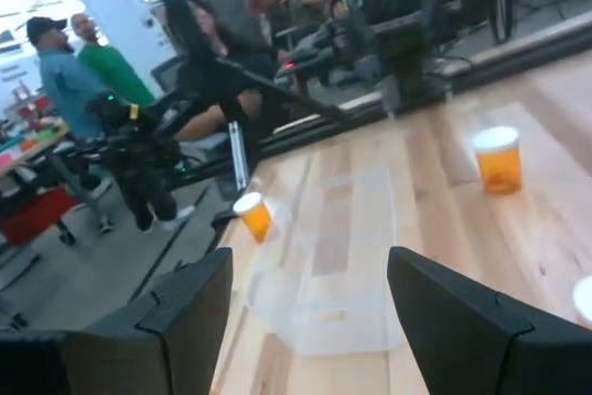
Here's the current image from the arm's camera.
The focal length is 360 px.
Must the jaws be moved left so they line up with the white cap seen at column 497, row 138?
No
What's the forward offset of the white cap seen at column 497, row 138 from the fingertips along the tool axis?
About 29 centimeters
